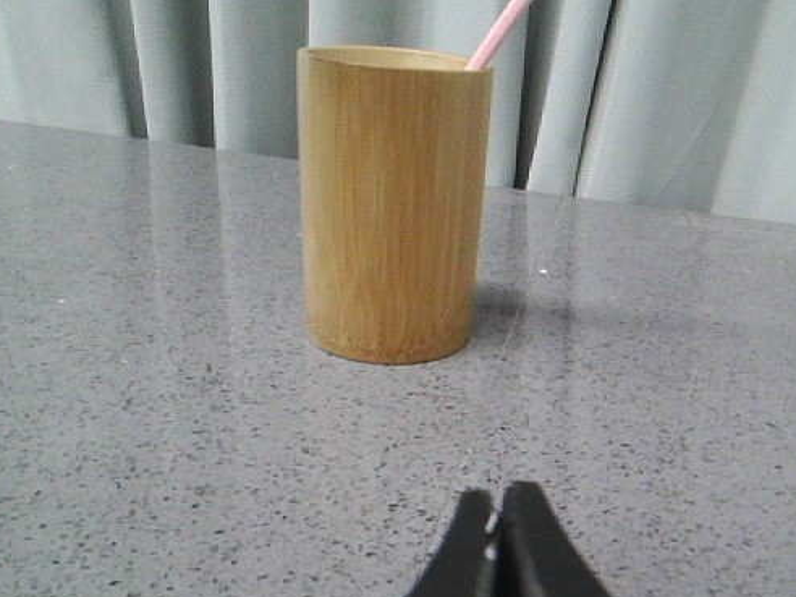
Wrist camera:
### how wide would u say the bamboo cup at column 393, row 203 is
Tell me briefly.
Close to 7.6 centimeters.

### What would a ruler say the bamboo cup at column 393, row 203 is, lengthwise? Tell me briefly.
About 14.5 centimeters, I think.

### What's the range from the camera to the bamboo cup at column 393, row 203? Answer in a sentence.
I'd estimate 32.2 centimeters.

